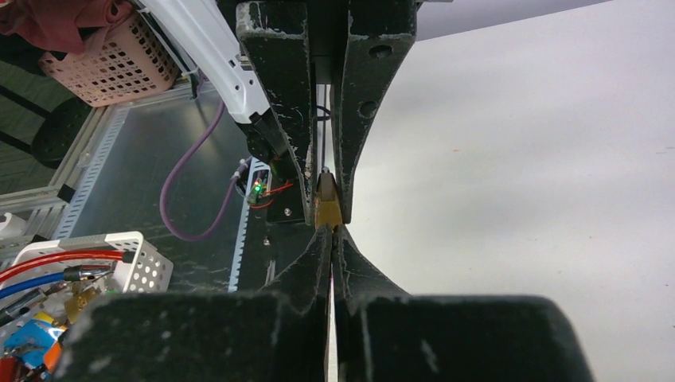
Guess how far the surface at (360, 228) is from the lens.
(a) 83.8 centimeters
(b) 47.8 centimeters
b
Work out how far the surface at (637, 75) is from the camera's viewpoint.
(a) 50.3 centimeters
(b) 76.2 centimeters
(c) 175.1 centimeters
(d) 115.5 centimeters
a
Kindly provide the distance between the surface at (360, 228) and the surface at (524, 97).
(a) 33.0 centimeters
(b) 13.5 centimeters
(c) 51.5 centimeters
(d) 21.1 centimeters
a
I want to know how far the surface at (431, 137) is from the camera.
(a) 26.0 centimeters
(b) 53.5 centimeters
b
